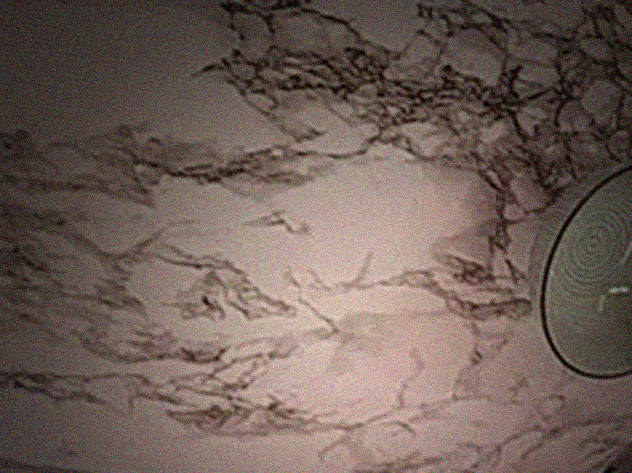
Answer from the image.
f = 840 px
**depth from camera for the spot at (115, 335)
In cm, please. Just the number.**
44.1

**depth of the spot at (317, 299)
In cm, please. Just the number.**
46.8

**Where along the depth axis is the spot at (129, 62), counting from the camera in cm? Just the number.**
34.7

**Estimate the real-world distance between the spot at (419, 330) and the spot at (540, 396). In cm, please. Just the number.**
15.2

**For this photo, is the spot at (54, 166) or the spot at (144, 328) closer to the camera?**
spot at (54, 166)

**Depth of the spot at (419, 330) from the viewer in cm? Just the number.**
51.3

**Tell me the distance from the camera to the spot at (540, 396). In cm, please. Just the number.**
60.5

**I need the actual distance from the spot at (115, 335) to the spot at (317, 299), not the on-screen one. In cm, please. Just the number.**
11.2

